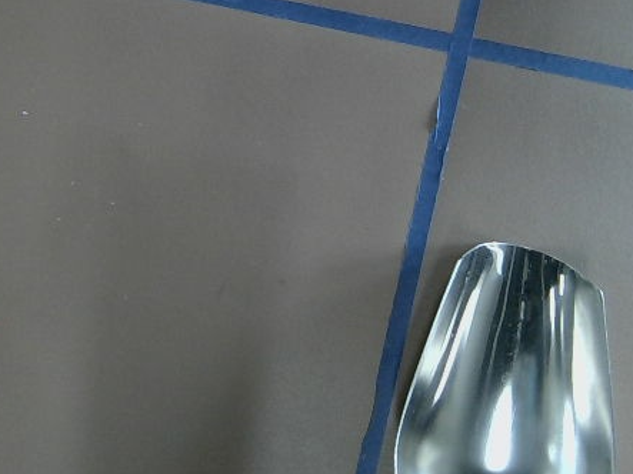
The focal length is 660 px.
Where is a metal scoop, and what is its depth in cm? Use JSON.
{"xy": [506, 396], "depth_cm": 31.4}
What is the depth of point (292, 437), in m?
0.34
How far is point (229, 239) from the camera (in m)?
0.34
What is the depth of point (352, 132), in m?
0.34
